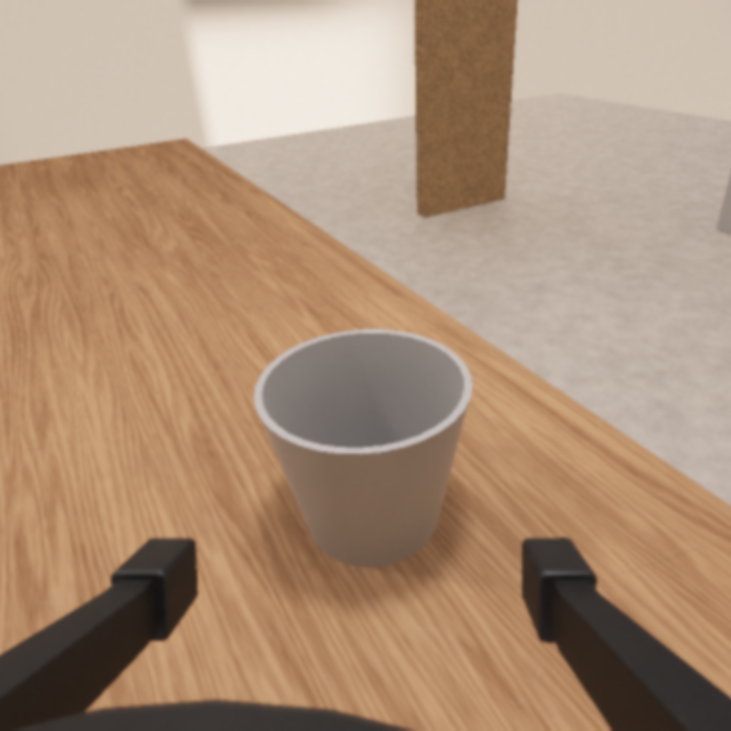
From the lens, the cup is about 305 millimetres away.
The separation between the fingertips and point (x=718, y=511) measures 232 millimetres.
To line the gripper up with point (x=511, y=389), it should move 77 millimetres right and 1 millimetre up.
